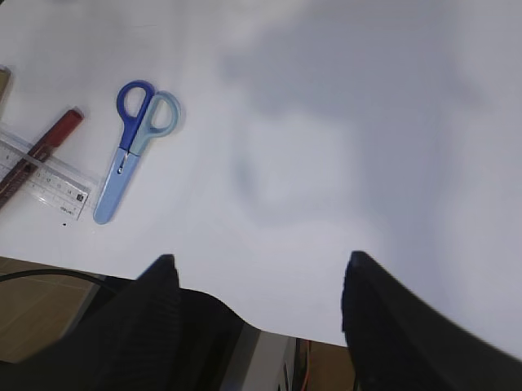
If a grasp were aimed at the exact centre of this view, on which side of the blue scissors would the gripper close, left or right?
=> right
If something struck the blue scissors on its left as seen in the photo, would the blue scissors move toward the middle or the edge of the frame?
=> the middle
